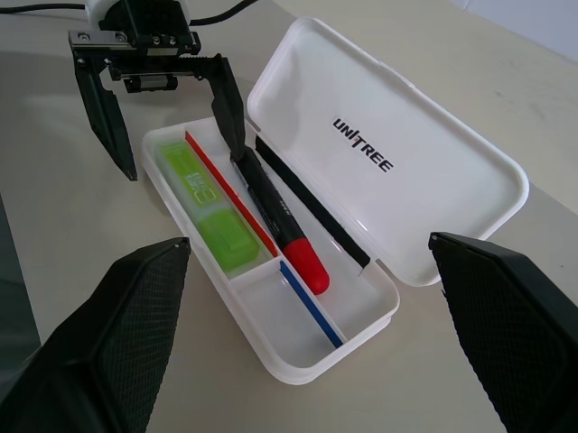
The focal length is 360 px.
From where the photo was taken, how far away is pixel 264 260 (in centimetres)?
22.0

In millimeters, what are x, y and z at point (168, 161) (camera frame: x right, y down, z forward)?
(-79, -38, 245)

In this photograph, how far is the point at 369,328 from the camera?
203 mm

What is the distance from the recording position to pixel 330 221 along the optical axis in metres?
0.24

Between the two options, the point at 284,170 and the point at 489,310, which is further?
the point at 284,170

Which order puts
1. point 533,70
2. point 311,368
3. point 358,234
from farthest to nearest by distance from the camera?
1. point 533,70
2. point 358,234
3. point 311,368

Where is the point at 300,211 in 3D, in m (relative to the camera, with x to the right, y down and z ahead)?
(0.012, -0.003, 0.260)

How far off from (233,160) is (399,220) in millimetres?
128

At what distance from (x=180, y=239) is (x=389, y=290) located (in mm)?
169

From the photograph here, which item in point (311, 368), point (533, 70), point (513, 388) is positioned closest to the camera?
point (513, 388)

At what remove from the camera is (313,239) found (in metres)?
0.25

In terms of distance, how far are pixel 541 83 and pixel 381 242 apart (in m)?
0.51

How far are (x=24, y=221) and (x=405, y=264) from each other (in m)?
0.23

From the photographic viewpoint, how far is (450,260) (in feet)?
0.30

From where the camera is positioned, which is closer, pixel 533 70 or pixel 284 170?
pixel 284 170

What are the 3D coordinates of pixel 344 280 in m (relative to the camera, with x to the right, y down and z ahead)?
(0.040, 0.042, 0.233)

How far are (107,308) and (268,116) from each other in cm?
23.0

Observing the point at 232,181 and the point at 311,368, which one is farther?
the point at 232,181

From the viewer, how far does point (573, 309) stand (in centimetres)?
6.0

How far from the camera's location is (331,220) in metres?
0.24

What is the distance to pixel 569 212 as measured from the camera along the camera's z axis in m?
0.36

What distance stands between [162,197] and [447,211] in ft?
0.59

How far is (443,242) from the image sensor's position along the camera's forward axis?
0.306 ft
